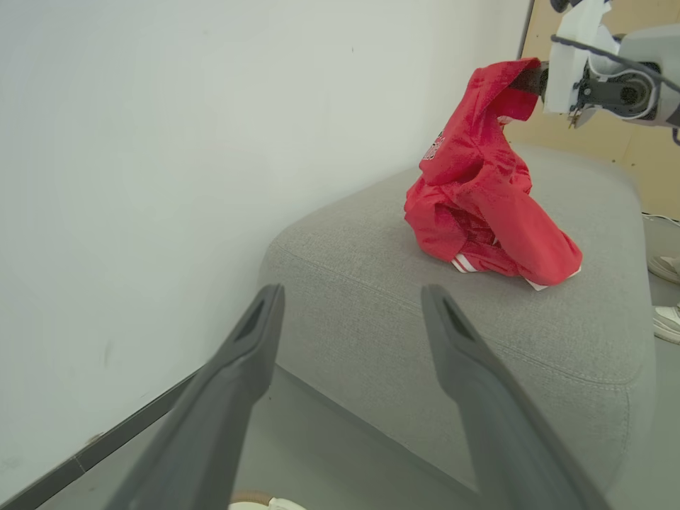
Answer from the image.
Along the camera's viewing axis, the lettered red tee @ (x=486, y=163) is 345 mm out.
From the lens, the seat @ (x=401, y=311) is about 424 mm away.
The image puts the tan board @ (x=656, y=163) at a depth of 1445 mm.
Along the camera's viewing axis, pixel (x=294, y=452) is 586 mm out.
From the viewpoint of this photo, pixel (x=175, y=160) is 484 mm away.
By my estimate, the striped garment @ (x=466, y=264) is 418 mm from the camera.
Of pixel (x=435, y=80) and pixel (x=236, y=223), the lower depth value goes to pixel (x=236, y=223).
